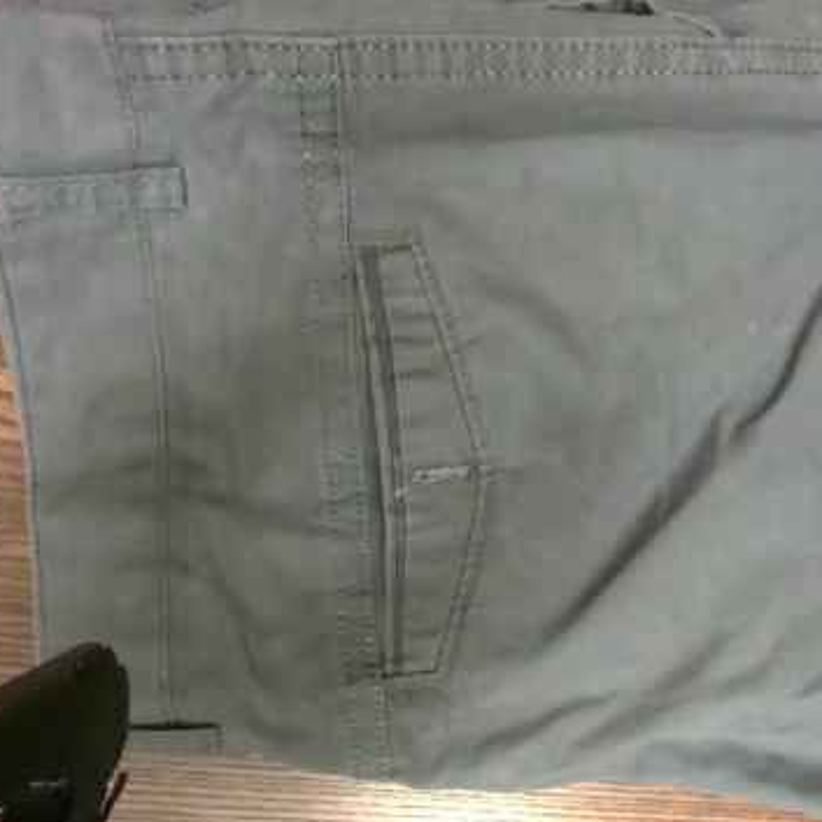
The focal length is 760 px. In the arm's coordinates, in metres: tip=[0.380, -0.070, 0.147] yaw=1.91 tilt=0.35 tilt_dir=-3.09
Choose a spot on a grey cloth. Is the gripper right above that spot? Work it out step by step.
Grey cloth: pixel (622, 359)
Spot straight below the gripper: (440, 471)
Offset right in the picture ≈ 0.059 m
Offset up in the picture ≈ 0.035 m
Picture right, in the arm's axes = (cos(yaw), sin(yaw)) = (cos(1.91), sin(1.91)) = (-0.333, 0.943)
Picture up, in the arm's axes = (-sin(yaw), cos(yaw)) = (-0.943, -0.333)
Move = offset right × picture right + offset up × picture up = 0.059 × (-0.333, 0.943) + 0.035 × (-0.943, -0.333) = (-0.053, 0.044) m
Target = tip + move = (0.380, -0.070) + (-0.053, 0.044) = (0.327, -0.026) m
Length of the move = √((-0.053)² + 0.044²) = 0.069 m
Lined up (within 0.02 m)? 0.069 ≥ 0.02, so no
